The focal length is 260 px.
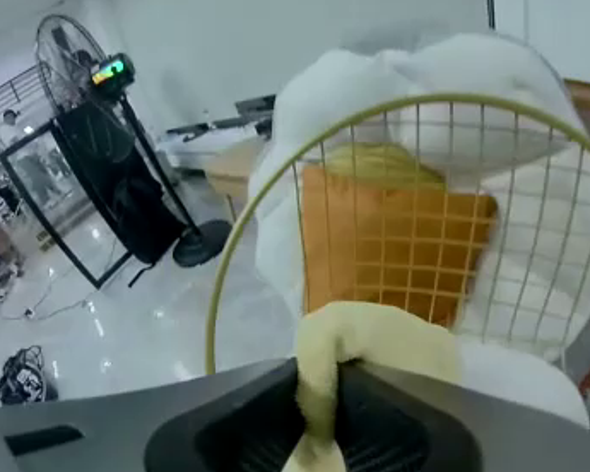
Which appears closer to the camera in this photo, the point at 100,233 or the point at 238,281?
the point at 238,281

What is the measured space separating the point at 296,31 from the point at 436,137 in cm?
124.7

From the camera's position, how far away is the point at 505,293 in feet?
1.358

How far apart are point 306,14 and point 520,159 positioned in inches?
50.94

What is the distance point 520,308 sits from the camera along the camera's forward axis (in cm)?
38.4

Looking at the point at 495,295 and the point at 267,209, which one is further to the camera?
the point at 267,209

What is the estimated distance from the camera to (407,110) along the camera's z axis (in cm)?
37.7

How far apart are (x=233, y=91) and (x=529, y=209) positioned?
1986mm

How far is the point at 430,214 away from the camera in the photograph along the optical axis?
432 mm

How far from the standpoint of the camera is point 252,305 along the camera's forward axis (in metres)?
1.162

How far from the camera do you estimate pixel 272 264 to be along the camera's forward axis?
75.1 centimetres

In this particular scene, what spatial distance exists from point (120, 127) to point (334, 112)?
47.29 inches

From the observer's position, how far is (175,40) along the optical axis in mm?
1789

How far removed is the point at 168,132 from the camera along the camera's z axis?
2.956 meters

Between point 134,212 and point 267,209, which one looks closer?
point 267,209

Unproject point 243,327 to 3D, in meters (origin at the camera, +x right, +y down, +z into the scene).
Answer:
(-0.226, 0.395, 1.086)

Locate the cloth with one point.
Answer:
[377,339]

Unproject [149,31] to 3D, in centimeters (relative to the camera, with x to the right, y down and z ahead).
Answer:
(-142.3, -190.1, 191.7)
